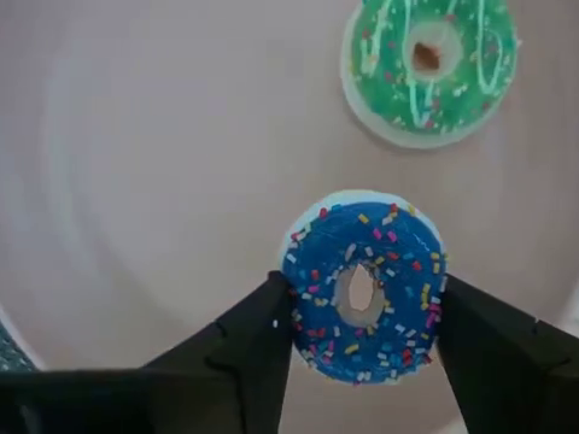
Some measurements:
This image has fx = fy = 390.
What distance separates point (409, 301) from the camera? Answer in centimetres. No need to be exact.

approximately 9 cm

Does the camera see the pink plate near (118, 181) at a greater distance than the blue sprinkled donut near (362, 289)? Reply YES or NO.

YES

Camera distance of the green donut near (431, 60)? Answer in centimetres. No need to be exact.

approximately 10 cm

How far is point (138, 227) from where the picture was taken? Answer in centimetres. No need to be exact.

approximately 14 cm

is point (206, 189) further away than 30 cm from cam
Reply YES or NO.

NO

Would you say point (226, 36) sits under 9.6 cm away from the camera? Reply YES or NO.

NO

